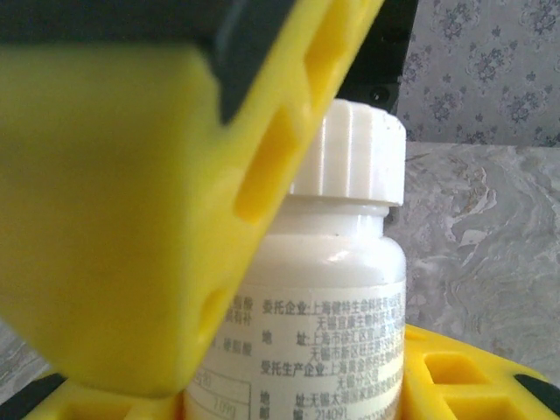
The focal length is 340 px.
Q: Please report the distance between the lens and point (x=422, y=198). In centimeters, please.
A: 43.0 cm.
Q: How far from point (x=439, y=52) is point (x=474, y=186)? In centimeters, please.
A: 23.9 cm.
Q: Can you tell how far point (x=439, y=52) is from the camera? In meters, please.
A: 0.534 m.
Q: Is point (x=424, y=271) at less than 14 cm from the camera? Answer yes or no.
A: No.
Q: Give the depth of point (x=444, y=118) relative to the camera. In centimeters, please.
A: 58.8 cm.
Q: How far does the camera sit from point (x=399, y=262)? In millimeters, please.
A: 61 mm.
